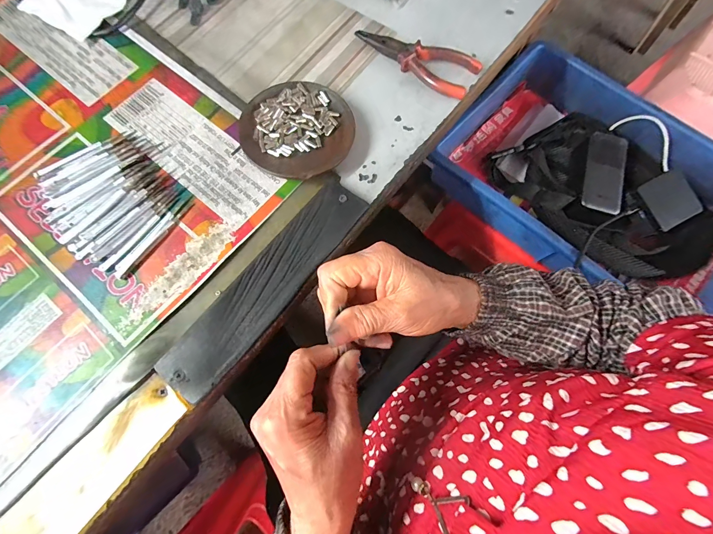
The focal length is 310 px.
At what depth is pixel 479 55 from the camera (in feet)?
1.22

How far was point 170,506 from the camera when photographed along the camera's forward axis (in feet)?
2.59

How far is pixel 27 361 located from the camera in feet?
0.87

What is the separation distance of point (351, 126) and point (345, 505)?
320 mm

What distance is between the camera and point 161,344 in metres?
0.27

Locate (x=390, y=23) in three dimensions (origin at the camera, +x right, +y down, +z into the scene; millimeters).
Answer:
(42, -300, 386)

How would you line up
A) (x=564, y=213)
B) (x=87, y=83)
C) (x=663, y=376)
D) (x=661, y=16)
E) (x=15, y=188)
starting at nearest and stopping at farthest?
(x=663, y=376) < (x=15, y=188) < (x=87, y=83) < (x=564, y=213) < (x=661, y=16)

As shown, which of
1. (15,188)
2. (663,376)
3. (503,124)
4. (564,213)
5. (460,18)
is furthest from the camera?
(503,124)

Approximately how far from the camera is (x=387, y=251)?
21.4 cm

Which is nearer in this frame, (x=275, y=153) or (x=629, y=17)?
(x=275, y=153)

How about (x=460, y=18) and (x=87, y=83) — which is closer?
(x=87, y=83)

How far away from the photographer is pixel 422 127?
340mm

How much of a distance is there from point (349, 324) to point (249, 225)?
158 millimetres

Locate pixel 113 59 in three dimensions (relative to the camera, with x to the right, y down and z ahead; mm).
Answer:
(-278, -237, 358)

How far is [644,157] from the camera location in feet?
1.67

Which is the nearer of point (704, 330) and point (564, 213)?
point (704, 330)

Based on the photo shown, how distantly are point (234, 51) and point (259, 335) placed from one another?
0.33 m

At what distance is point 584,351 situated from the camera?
27.3 cm

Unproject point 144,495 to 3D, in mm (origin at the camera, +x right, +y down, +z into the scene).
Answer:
(-524, 564, 773)

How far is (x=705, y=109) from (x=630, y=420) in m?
0.77

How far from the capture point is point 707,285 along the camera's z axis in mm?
447

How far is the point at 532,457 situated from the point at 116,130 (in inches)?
18.28

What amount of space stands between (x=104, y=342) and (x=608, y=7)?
6.790 ft
